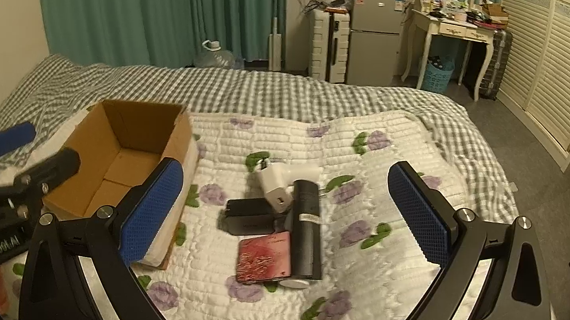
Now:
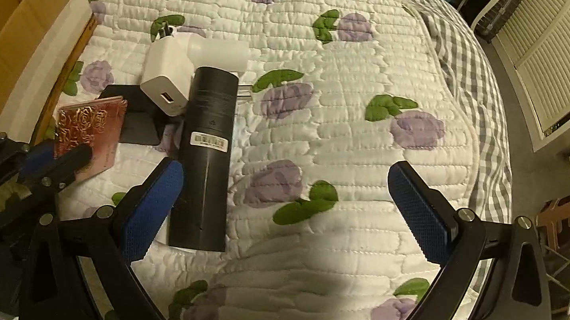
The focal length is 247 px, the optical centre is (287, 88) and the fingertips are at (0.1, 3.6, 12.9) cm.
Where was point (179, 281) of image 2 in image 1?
[302, 307]
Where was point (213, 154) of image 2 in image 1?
[313, 225]
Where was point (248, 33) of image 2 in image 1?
[312, 158]
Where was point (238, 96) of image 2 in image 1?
[318, 196]
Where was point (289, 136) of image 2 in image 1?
[356, 209]
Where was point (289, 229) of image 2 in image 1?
[370, 249]
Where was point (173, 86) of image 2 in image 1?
[285, 192]
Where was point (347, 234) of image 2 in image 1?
[403, 242]
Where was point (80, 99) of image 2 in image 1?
[203, 209]
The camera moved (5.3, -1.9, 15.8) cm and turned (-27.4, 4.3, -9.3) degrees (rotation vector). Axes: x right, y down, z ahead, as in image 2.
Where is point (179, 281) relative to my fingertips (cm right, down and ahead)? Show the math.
Same point in image 1: (302, 307)
Lens distortion: too large to triangulate
Depth ≈ 13.2 cm
Right of the camera ≈ -8.2 cm
Down from the camera ≈ 14.7 cm
Offset = (right, down, depth) - fingertips = (-8.2, 14.7, 13.2) - (0.1, 3.6, 12.9) = (-8.3, 11.1, 0.3) cm
Would the fingertips close on that exact spot? no
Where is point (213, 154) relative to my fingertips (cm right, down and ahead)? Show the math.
Same point in image 1: (313, 225)
Lens distortion: too large to triangulate
Depth ≈ 16.9 cm
Right of the camera ≈ -5.4 cm
Down from the camera ≈ 4.7 cm
Offset = (right, down, depth) - fingertips = (-5.4, 4.7, 16.9) - (0.1, 3.6, 12.9) = (-5.5, 1.1, 4.0) cm
Would the fingertips close on that exact spot? no
